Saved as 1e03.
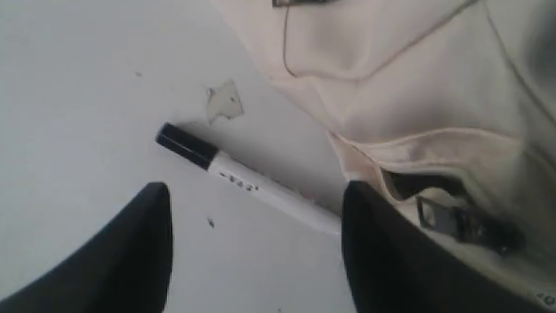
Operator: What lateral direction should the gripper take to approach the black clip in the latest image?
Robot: right
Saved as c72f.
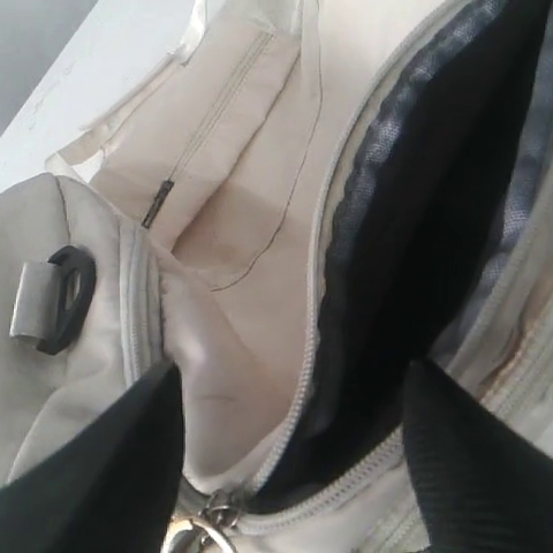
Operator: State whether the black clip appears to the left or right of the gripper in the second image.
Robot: left
